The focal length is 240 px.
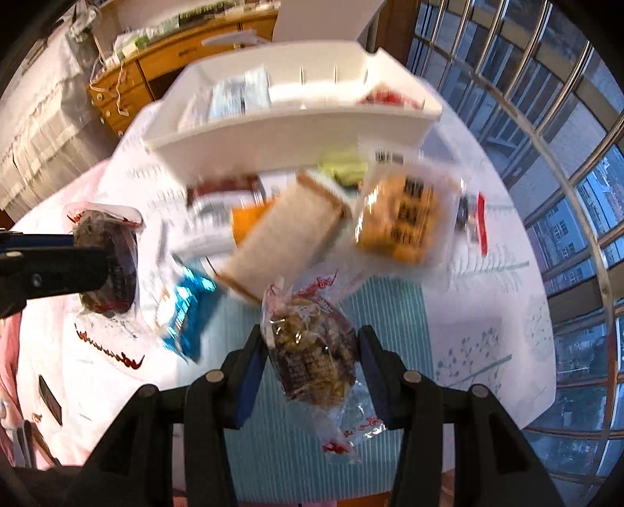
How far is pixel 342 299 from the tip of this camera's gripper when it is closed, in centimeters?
8.1

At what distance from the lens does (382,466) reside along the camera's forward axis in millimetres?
153

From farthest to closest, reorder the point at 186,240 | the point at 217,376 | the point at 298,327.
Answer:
the point at 186,240, the point at 298,327, the point at 217,376

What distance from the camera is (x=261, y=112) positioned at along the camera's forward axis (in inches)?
6.57

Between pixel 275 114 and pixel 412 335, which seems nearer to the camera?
pixel 275 114

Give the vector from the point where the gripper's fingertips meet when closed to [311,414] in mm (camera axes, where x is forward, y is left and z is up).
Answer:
(-30, 1, -34)

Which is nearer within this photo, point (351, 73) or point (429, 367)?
point (429, 367)

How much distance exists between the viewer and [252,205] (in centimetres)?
24.0

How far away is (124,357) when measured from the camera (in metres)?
0.185

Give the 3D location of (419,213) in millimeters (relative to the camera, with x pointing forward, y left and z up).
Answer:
(178, -88, 44)

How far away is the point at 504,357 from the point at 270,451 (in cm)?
25.5

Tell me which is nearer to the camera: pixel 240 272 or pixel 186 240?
pixel 240 272

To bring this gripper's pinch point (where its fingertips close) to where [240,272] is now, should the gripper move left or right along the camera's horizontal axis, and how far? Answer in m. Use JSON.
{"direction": "left", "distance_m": 0.061}

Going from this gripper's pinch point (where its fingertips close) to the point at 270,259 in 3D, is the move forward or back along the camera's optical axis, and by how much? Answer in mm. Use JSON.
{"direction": "forward", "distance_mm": 71}

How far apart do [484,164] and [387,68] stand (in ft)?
0.681

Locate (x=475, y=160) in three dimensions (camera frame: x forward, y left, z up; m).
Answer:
(0.277, -0.251, 0.164)

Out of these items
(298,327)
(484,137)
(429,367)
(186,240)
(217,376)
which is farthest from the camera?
(484,137)

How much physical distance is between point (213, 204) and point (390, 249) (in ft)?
0.583

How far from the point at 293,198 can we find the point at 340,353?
157 mm

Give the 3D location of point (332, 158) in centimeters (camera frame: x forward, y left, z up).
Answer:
(23.3, -2.1, 11.4)

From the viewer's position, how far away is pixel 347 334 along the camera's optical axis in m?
0.108

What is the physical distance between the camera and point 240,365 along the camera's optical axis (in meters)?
0.084

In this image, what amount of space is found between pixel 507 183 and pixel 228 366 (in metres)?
2.117

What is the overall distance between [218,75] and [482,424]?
0.489 meters

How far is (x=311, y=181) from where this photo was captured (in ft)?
0.715

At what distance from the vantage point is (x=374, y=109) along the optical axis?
0.171 metres

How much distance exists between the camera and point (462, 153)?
280 mm
